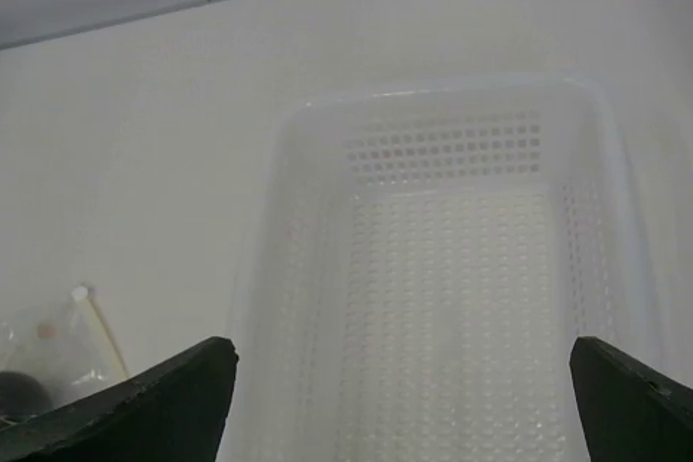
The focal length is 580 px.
**Question:** how far from the white basket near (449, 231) are the gripper tips right now
**Answer:** 14.2 inches

